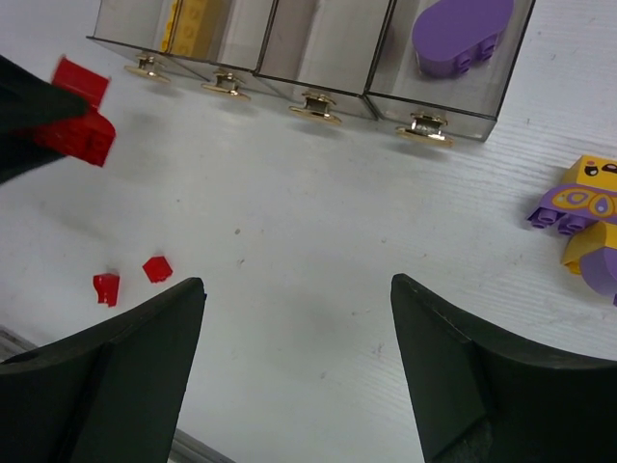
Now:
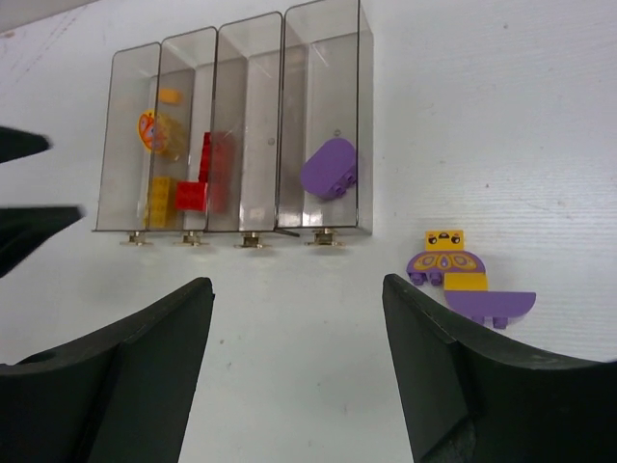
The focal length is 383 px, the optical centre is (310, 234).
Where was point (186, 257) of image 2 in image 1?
[213, 113]
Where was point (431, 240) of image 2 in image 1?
[589, 170]
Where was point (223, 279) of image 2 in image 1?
[257, 152]
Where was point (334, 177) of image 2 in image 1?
[468, 40]
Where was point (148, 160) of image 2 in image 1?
out of view
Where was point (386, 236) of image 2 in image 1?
[504, 150]
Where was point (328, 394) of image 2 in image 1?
[362, 329]
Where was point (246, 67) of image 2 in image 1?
out of view
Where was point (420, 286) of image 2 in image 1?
[531, 229]
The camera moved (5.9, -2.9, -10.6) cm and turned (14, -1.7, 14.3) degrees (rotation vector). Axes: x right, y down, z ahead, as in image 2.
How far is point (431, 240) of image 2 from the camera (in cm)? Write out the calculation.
Match in image 1: (589, 170)
Lens distortion: small
Without the rotation = (589, 170) rotated by (-14, 1.7, -14.3) degrees = (584, 195)
Parallax in x = 584 - 431 = 153 px
Pixels from centre = 584 - 310 = 274 px
Depth = (focal length × move right - pixels from centre × move ahead) / parallax = (383 × 5.9 - 274 × (-10.6)) / 153 = (2259.7 - (-2904.4)) / 153 = 5164.1 / 153 = 33.8 cm
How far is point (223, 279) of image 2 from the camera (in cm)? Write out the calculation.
Match in image 1: (257, 152)
Lens distortion: small
Without the rotation = (257, 152) rotated by (-14, 1.7, -14.3) degrees = (263, 260)
Parallax in x = 263 - 223 = 40 px
Pixels from centre = 263 - 310 = -47 px
Depth = (focal length × move right - pixels from centre × move ahead) / parallax = (383 × 5.9 - (-47) × (-10.6)) / 40 = (2259.7 - 498.2) / 40 = 1761.5 / 40 = 44.0 cm
